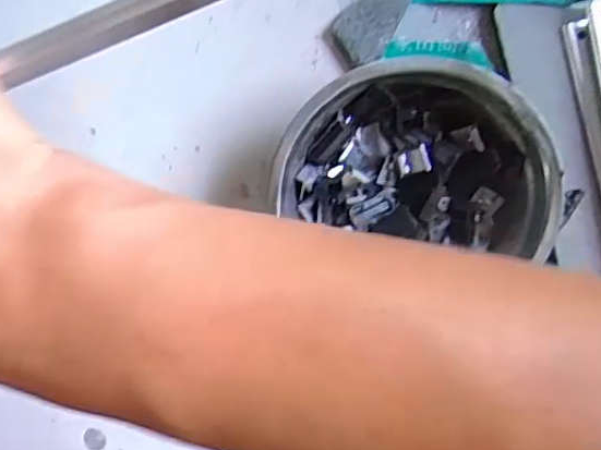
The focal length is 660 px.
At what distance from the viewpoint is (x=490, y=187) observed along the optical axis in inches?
18.74

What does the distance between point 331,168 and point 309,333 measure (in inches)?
13.92

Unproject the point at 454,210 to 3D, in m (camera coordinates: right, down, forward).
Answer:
(0.106, -0.010, 0.479)

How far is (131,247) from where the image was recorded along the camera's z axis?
0.436 feet

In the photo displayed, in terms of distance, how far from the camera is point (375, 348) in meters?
0.13

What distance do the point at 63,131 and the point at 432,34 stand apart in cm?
28.2

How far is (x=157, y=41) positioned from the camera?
1.583 ft

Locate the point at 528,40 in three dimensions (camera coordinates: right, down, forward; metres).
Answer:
(0.158, -0.130, 0.485)

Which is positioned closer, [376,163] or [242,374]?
[242,374]

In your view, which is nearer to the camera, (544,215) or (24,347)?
(24,347)

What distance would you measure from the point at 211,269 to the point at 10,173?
4.9 centimetres

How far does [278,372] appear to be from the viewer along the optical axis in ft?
0.43

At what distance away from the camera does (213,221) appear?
0.14 metres

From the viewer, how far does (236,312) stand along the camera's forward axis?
0.13 meters

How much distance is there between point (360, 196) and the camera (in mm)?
490

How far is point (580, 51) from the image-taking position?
47.7 cm

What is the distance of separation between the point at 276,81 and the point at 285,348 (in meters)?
0.38

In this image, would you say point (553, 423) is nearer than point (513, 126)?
Yes

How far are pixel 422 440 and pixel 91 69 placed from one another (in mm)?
424

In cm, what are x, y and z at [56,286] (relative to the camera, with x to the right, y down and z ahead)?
(-5.0, 1.3, 13.1)
